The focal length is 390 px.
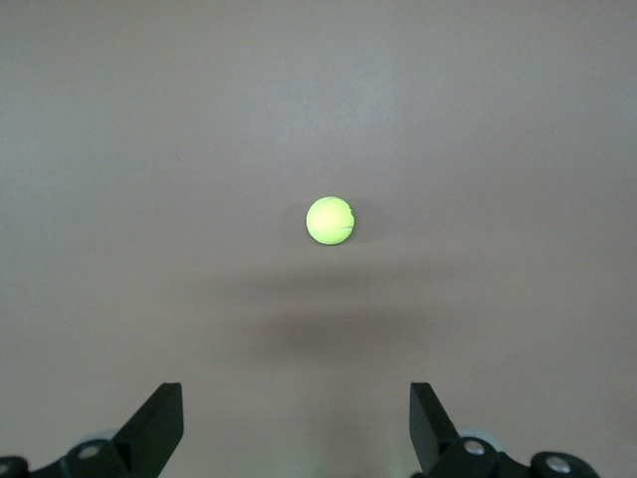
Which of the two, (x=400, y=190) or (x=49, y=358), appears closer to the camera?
(x=400, y=190)

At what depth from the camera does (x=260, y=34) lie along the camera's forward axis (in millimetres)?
523

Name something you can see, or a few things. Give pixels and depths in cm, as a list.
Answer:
- ball [331,220]: 52.5 cm

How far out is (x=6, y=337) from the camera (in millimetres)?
620

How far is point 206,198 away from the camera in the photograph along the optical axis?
566mm

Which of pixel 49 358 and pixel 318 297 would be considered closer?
pixel 318 297

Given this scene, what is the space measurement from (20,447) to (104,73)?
0.632 m

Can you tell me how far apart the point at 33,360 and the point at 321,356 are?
473 millimetres

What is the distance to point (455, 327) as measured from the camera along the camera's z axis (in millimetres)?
581

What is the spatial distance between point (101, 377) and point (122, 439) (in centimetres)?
61.3

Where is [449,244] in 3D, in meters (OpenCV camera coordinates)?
(0.186, 0.002, 0.560)

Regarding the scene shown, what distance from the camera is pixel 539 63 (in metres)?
0.513

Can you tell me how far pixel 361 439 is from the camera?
621 millimetres

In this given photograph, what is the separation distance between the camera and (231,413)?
624mm

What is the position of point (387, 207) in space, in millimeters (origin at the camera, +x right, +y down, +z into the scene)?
(95, -51, 556)

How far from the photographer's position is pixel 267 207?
0.564 metres

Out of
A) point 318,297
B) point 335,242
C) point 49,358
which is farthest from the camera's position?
point 49,358

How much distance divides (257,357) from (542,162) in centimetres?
50.7
